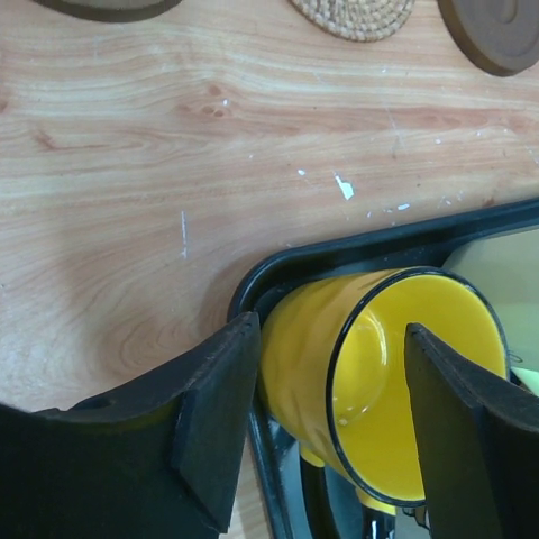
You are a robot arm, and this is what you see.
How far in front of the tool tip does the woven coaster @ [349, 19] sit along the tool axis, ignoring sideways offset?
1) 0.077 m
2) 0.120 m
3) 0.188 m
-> 3) 0.188 m
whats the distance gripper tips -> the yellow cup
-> 0.017 m.
